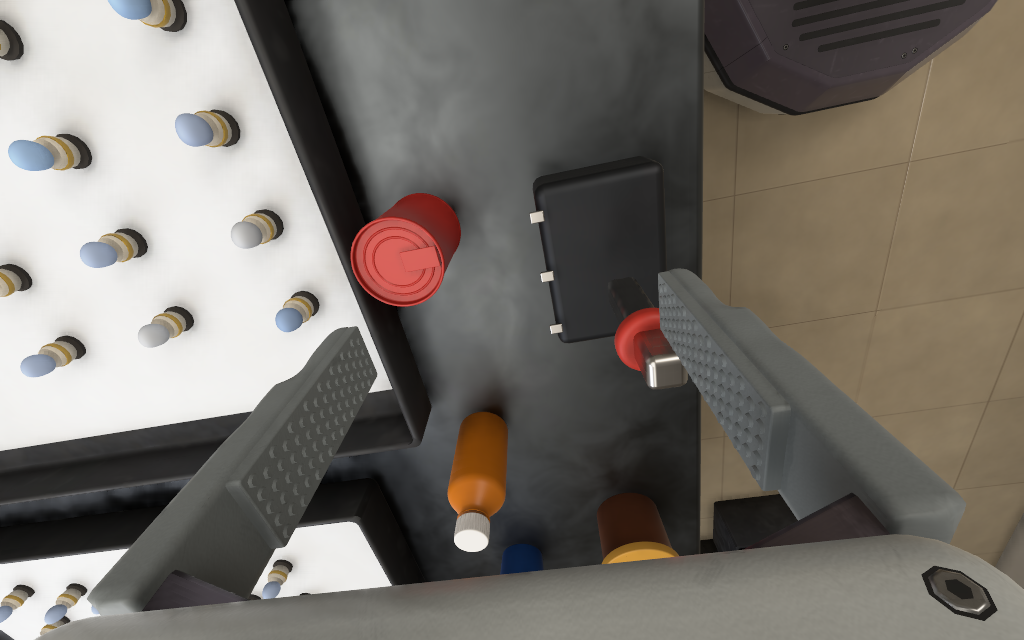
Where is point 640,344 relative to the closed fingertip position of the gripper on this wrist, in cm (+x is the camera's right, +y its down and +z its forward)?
(6.0, 0.9, 4.3)

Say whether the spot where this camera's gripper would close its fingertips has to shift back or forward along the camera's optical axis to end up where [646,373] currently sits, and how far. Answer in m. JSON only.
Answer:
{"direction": "forward", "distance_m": 0.035}

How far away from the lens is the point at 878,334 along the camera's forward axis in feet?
3.906

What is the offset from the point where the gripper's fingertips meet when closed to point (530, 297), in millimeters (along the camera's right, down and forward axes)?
(18, -23, 226)

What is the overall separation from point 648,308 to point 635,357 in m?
0.025

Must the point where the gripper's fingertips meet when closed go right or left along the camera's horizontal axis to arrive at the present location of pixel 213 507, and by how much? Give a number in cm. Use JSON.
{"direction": "left", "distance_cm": 5.8}

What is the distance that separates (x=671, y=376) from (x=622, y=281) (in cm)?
8.7

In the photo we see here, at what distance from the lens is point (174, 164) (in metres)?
0.315

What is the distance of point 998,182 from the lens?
3.268 ft

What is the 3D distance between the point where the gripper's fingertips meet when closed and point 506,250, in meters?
0.215

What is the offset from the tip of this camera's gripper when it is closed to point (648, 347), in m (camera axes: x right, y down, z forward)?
(0.062, 0.010, 0.038)

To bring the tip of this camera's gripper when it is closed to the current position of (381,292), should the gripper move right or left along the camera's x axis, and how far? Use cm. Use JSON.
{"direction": "left", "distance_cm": 8.9}

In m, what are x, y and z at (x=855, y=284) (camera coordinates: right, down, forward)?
(0.936, -0.097, 1.122)

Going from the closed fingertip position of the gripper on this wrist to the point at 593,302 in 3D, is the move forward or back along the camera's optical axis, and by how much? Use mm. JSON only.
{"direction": "forward", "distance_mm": 172}

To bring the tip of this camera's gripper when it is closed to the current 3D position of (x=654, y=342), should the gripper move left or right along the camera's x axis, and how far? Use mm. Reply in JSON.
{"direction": "right", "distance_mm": 66}

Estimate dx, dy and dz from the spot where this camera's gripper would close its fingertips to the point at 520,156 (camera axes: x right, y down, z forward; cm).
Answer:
(0.8, -12.9, 17.2)

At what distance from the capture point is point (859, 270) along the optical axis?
1.104 m

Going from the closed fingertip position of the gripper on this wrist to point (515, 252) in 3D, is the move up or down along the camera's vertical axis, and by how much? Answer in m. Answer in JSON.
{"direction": "up", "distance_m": 0.061}

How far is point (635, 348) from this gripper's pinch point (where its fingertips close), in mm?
79

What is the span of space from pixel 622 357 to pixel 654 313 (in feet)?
0.088
